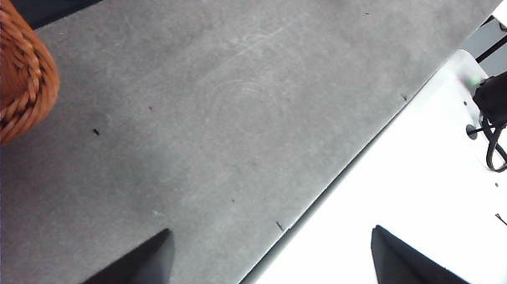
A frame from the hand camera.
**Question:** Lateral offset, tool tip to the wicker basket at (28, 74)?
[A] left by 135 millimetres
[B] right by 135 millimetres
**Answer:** A

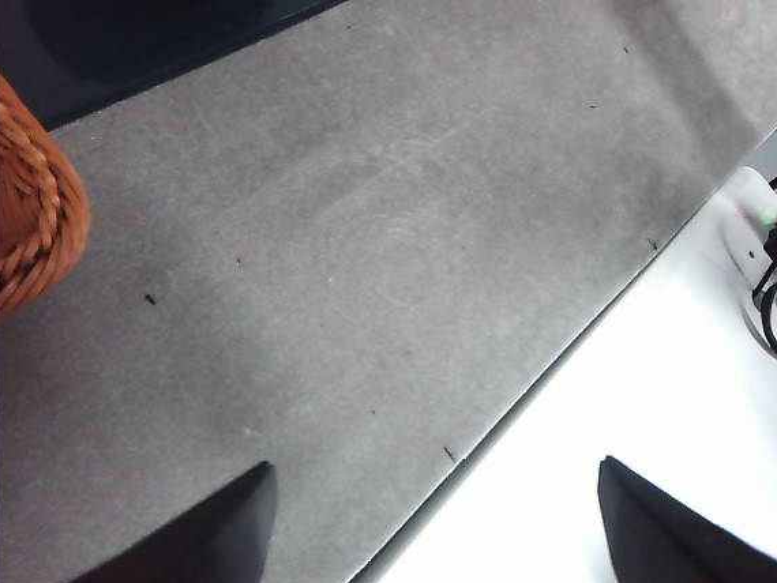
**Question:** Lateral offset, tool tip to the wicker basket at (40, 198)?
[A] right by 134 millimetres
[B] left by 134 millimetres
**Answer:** B

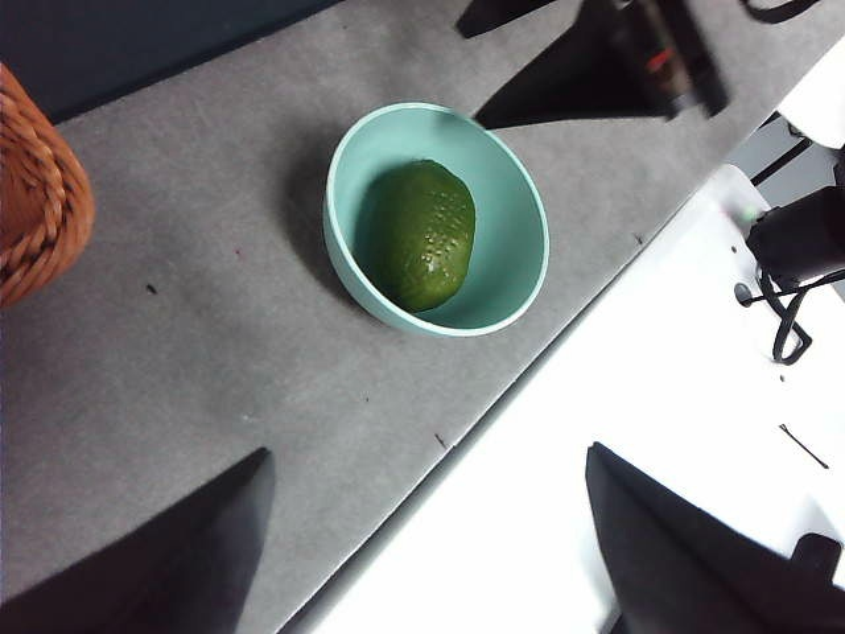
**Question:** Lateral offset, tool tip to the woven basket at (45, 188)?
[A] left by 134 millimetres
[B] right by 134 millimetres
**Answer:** A

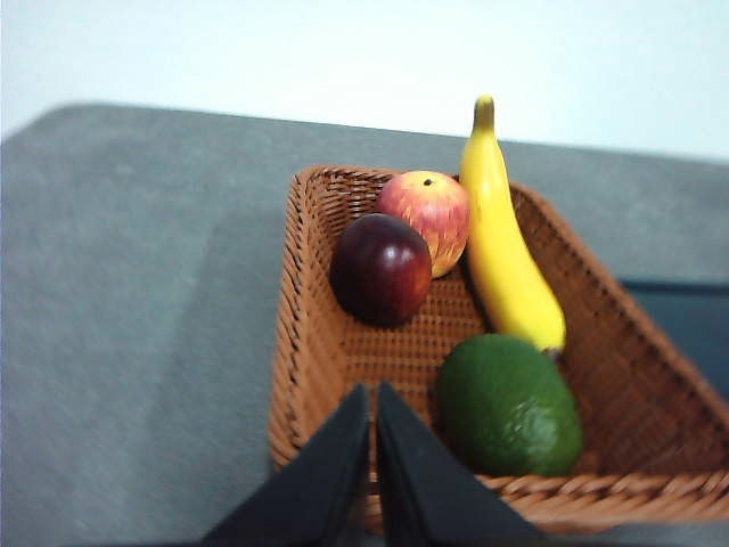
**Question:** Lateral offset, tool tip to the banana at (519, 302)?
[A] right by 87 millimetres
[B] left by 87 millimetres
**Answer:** A

